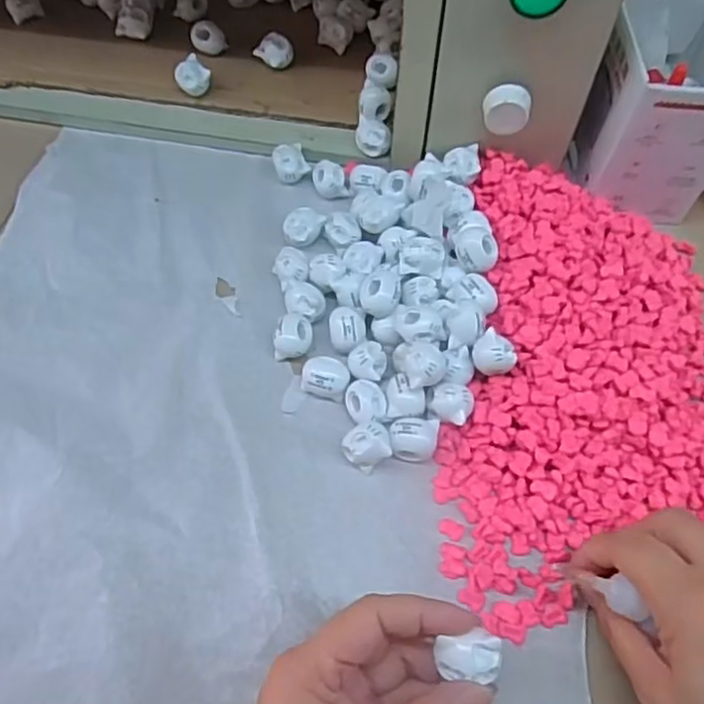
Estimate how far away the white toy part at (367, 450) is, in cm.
34.1
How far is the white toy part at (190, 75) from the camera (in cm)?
47.9
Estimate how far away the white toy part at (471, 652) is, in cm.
26.0
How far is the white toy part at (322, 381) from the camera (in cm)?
36.6
